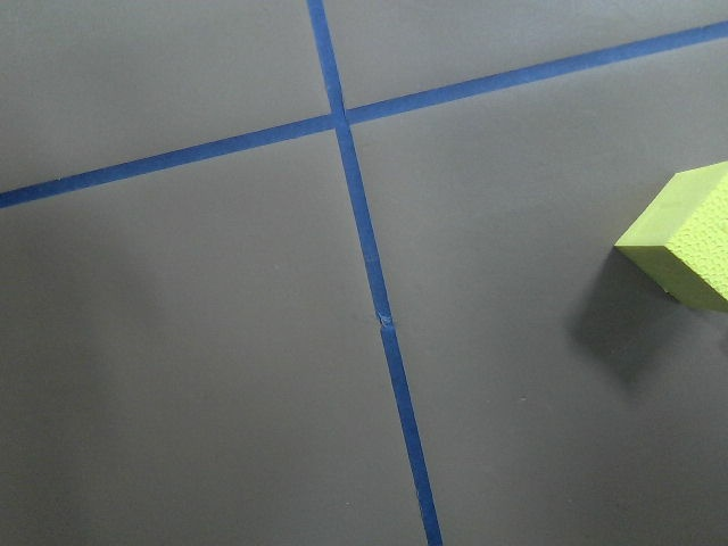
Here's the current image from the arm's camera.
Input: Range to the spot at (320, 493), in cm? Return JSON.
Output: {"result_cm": 35.6}
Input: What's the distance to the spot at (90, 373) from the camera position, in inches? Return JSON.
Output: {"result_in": 14.0}
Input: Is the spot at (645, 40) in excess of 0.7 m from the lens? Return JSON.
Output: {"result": false}
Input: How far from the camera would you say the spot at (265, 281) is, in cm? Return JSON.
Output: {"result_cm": 34.9}
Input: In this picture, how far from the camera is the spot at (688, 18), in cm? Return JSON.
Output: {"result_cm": 33.0}
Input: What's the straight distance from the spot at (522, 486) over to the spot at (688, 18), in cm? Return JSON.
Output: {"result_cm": 31.8}
